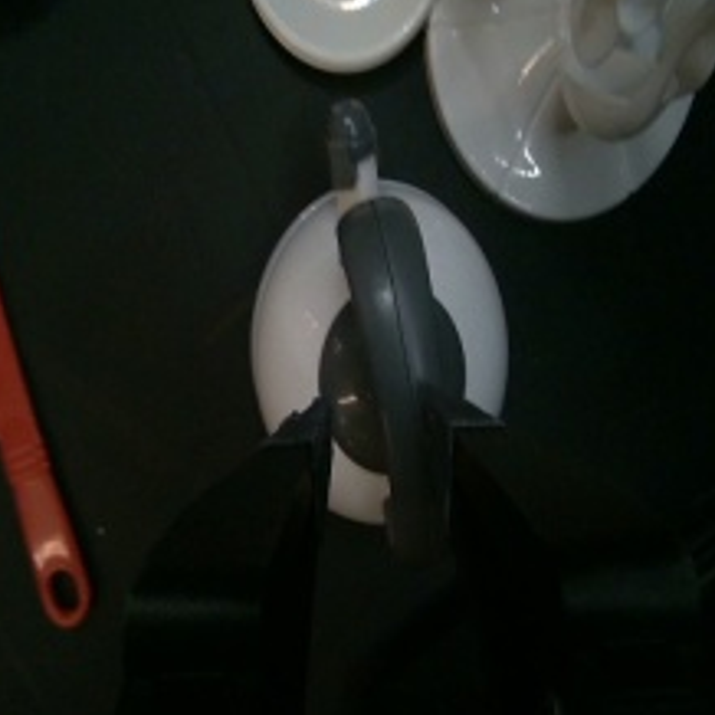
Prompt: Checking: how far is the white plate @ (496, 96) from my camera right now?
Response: 22.1 cm

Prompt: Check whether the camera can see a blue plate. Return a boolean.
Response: false

